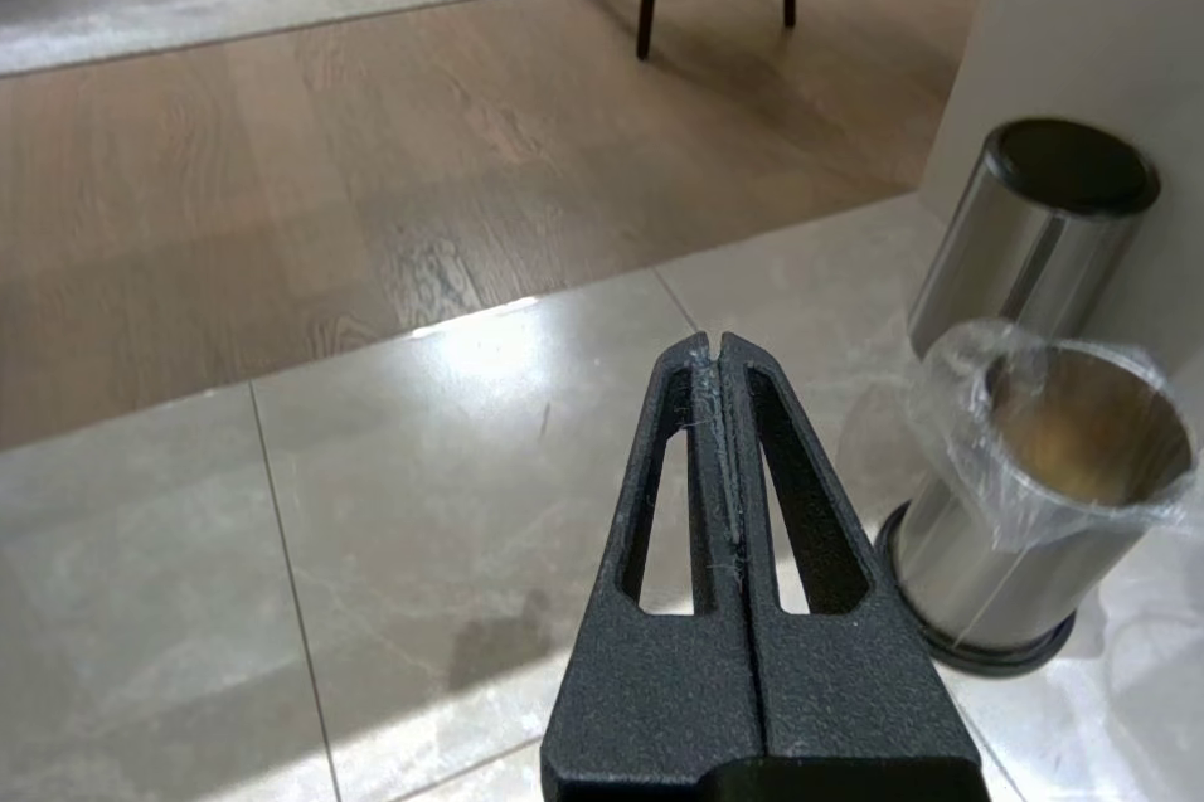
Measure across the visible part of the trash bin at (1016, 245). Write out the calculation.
Real span ≈ 19.2 cm
Opposite edges: (954, 219), (1103, 283)
Span in pixels = √((1103 − 954)² + (283 − 219)²) = 162 px
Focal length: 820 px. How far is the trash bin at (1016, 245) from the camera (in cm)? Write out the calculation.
Distance from the camera = focal length × real span / span in pixels = 820 × 19.2 / 162 = 97.2 cm
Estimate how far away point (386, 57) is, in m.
1.744
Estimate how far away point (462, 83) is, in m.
1.685
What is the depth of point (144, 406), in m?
1.080
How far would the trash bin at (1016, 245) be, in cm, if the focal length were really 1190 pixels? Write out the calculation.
Distance from the camera = focal length × real span / span in pixels = 1190 × 19.2 / 162 = 141.0 cm
